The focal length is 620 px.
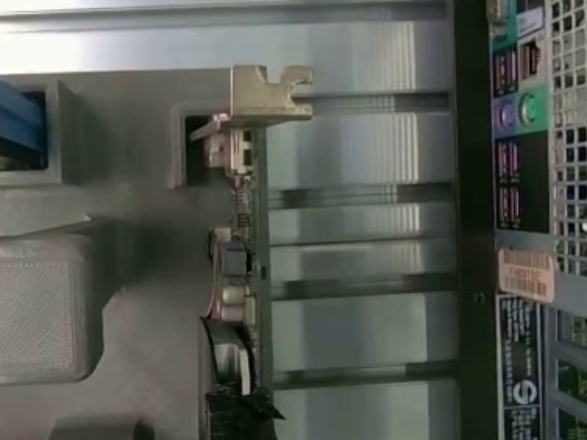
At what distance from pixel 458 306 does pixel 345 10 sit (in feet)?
0.44

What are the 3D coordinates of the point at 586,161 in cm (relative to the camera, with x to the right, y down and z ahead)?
(9.2, -1.9, 20.9)

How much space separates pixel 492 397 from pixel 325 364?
0.232 ft

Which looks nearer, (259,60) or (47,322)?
(47,322)

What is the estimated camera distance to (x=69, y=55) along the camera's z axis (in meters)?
0.25

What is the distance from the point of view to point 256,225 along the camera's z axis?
0.612 feet

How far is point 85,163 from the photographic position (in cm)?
24.8

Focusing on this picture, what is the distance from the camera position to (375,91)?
274 mm

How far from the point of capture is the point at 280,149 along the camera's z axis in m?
0.27

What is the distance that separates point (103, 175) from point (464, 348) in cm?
16.8

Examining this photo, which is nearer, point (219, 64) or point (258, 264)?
point (258, 264)

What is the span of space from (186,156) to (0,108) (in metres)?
0.07

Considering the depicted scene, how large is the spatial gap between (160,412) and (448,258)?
14.3 cm

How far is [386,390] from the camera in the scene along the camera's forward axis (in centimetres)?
28.0

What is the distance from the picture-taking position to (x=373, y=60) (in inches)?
10.75

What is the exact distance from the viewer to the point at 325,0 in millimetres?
269

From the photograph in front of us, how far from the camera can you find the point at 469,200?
265 millimetres

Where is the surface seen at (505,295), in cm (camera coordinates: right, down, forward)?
(8.7, 3.2, 26.8)

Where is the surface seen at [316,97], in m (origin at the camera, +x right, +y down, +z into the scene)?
(0.009, -0.053, 0.270)

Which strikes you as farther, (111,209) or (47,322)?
(111,209)

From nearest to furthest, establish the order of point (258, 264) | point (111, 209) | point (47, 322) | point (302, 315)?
point (47, 322)
point (258, 264)
point (111, 209)
point (302, 315)

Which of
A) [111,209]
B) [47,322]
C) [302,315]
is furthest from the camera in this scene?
[302,315]
